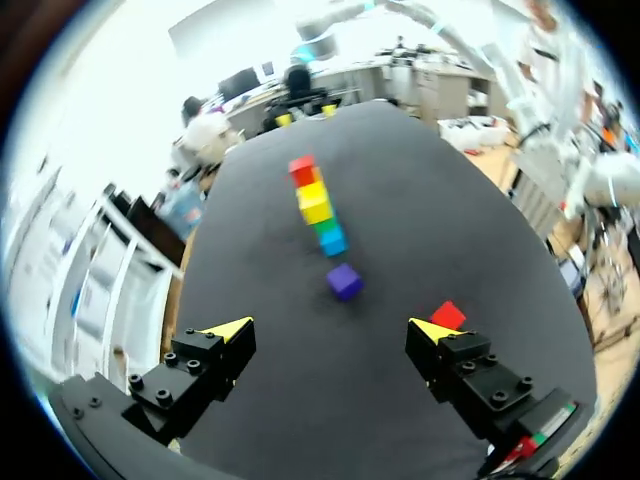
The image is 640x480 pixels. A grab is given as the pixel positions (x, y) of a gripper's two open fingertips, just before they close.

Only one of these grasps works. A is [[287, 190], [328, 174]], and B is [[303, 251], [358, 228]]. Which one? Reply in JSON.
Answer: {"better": "A", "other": "misses"}

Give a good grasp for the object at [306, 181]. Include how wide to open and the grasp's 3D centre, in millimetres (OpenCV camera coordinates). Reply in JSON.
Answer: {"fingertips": [[287, 196], [332, 179]], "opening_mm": 66, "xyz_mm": [-28, -79, 284]}

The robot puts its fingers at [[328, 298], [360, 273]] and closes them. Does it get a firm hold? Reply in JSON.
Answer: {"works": true}

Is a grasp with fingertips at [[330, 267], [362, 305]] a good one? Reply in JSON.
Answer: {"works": true}

